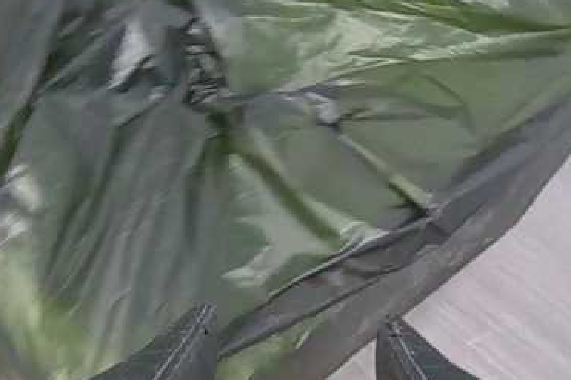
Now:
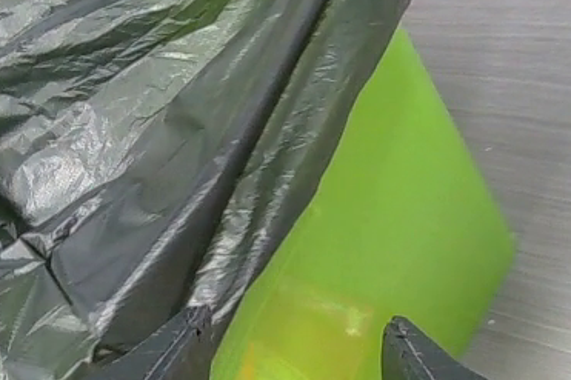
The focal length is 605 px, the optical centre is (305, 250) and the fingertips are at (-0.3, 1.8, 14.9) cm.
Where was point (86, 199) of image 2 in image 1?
[367, 96]
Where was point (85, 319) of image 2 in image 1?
[415, 196]
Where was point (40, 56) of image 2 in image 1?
out of view
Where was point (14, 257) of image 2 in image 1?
[296, 107]
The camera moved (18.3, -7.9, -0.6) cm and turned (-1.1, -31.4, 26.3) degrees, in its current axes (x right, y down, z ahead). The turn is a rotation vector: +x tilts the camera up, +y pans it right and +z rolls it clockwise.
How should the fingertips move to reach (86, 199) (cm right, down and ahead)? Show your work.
Same point in image 1: (367, 96)
Lens distortion: small
Without the rotation = (367, 96) rotated by (1.1, 31.4, -26.3) degrees = (646, -48)
Disparity in x = 646 - 86 = 560 px
Pixels from centre = 646 - 305 = 341 px
Depth = (focal length · move right - pixels from centre · move ahead) / disparity = (605 · 18.3 - 341 · (-0.6)) / 560 = (11071.5 - (-204.6)) / 560 = 11276.1 / 560 = 20.1 cm
Right of the camera = (x - centre x) · depth / focal length = (86 - 305) · 20.1 / 605 = -7.3 cm
Down from the camera = (y - centre y) · depth / focal length = (199 - 250) · 20.1 / 605 = -1.7 cm
Offset = (right, down, depth) - fingertips = (-7.3, -1.7, 20.1) - (-0.3, 1.8, 14.9) = (-7.0, -3.5, 5.2) cm
Between the fingers? no
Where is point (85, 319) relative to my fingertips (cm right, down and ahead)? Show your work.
Same point in image 1: (415, 196)
Lens distortion: small
Without the rotation = (415, 196) rotated by (1.1, 31.4, -26.3) degrees = (773, 20)
Disparity in x = 773 - 85 = 688 px
Pixels from centre = 773 - 305 = 468 px
Depth = (focal length · move right - pixels from centre · move ahead) / disparity = (605 · 18.3 - 468 · (-0.6)) / 688 = (11071.5 - (-280.8)) / 688 = 11352.3 / 688 = 16.5 cm
Right of the camera = (x - centre x) · depth / focal length = (85 - 305) · 16.5 / 605 = -6.0 cm
Down from the camera = (y - centre y) · depth / focal length = (319 - 250) · 16.5 / 605 = 1.9 cm
Offset = (right, down, depth) - fingertips = (-6.0, 1.9, 16.5) - (-0.3, 1.8, 14.9) = (-5.7, 0.1, 1.6) cm
Between the fingers? no
